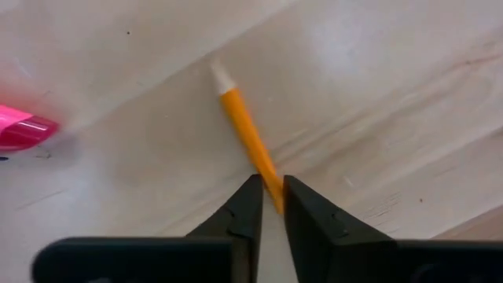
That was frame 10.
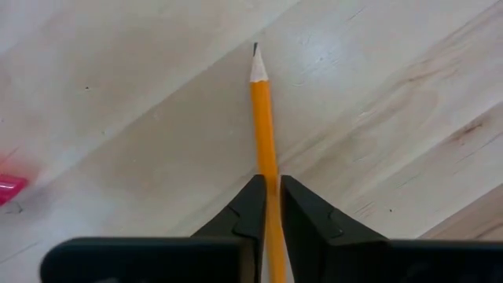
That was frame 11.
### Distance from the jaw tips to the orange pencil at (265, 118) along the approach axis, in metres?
Around 0.006 meters forward.

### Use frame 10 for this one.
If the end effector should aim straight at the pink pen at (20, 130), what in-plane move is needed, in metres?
Approximately 0.093 meters to the left and 0.029 meters up.

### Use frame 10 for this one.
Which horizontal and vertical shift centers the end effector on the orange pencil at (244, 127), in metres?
Shift it 0.014 meters to the left and 0.027 meters up.

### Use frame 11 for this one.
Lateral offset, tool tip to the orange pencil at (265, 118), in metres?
Something like 0.005 meters to the left.

